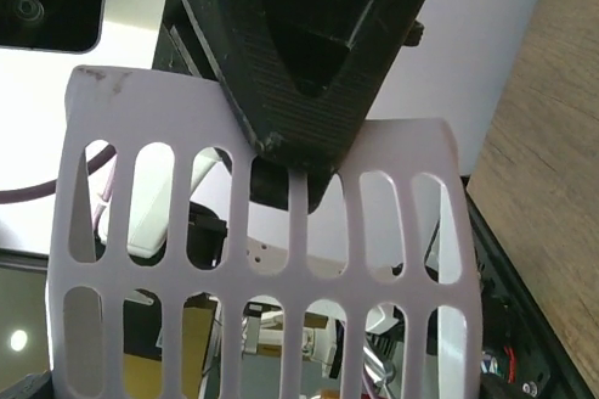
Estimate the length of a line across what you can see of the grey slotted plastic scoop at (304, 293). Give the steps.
Real span: about 8.0 cm
Endpoints: (47, 293), (478, 293)
Span in pixels = 478 - 47 = 431 px
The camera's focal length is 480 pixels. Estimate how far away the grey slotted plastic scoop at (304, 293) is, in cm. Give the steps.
Depth = focal length * real span / span in pixels = 480 * 8.0 / 431 = 8.9 cm
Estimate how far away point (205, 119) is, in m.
0.091
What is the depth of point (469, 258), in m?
0.090
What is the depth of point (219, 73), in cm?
9.7
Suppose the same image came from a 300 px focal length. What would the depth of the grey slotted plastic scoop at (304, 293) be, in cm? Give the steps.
Depth = focal length * real span / span in pixels = 300 * 8.0 / 431 = 5.6 cm
